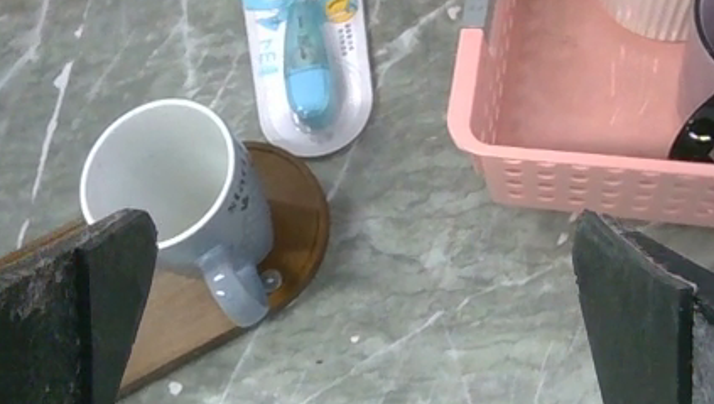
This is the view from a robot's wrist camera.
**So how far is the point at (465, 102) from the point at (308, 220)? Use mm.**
roughly 108 millimeters

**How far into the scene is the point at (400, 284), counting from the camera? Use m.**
Estimated at 0.385 meters.

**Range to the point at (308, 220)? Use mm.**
Its depth is about 382 millimeters.

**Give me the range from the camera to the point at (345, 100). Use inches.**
About 16.9 inches from the camera.

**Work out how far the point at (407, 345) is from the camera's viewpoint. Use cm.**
It's 37.3 centimeters away.

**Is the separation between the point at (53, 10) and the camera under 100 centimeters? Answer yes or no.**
Yes.

